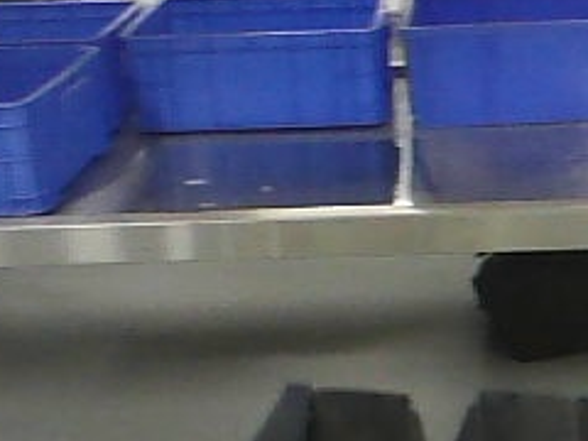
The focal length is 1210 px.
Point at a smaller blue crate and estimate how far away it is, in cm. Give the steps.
Pixel: (219, 62)
Endpoints: (126, 65), (388, 57)
Apparent size = √((388 − 126)² + (65 − 57)²) = 262 px
Real size ≈ 42.2 cm
Depth = focal length × real size ÷ apparent size = 1210 × 42.2 ÷ 262 = 194.9 cm
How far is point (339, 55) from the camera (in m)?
1.937
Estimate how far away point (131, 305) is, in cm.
225.6
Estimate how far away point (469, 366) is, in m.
1.988
